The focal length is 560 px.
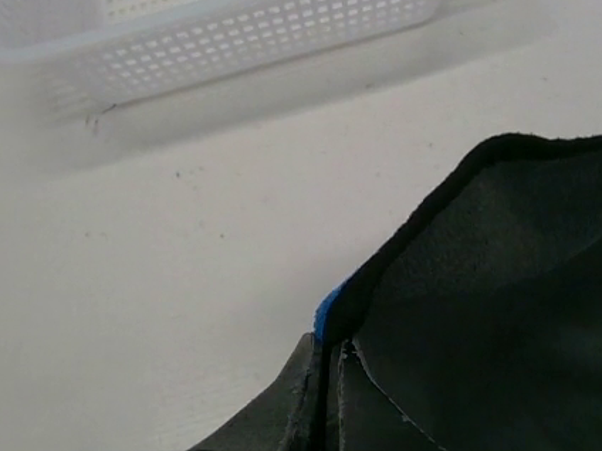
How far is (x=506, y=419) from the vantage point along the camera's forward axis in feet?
1.031

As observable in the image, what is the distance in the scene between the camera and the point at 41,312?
0.402 metres

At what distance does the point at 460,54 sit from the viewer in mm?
421

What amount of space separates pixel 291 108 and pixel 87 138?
162 mm

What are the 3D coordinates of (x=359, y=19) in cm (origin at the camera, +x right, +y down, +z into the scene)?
(4.3, -14.9, 40.4)

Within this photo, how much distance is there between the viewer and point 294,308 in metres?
0.368

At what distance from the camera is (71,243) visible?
0.420 meters

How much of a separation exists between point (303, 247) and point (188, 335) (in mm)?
96

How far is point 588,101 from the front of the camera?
0.385 m

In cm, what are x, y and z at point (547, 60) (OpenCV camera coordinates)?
(18.6, -12.6, 40.5)

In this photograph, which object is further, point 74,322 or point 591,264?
point 74,322

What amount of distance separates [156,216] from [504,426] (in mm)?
277

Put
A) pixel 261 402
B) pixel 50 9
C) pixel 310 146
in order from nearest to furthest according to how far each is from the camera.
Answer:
pixel 261 402 < pixel 310 146 < pixel 50 9

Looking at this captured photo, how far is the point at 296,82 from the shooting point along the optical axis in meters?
0.438

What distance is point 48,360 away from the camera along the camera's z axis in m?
0.387

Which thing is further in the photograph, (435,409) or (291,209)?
(291,209)

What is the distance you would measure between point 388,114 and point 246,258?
0.149 m

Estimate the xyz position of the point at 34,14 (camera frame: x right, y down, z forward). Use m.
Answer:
(-0.189, -0.151, 0.425)

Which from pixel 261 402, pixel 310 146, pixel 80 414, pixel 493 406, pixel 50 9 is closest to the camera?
pixel 261 402

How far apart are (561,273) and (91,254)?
1.065 ft

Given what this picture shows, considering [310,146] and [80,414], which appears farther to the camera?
[310,146]

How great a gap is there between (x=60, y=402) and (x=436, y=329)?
0.249m

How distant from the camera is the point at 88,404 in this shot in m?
0.369
